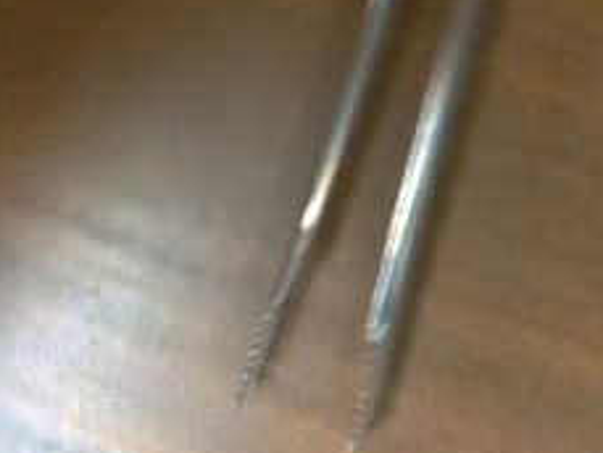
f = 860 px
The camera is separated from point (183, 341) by 0.304 m.
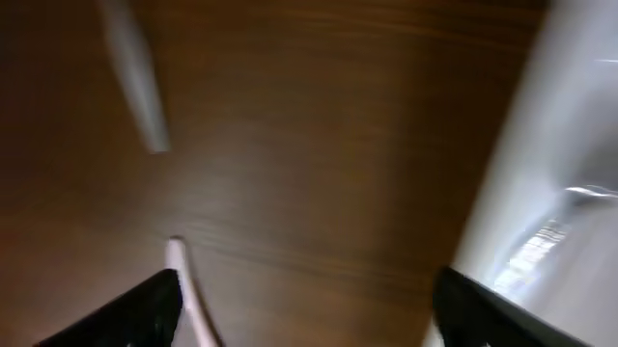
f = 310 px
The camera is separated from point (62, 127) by 0.210 m.
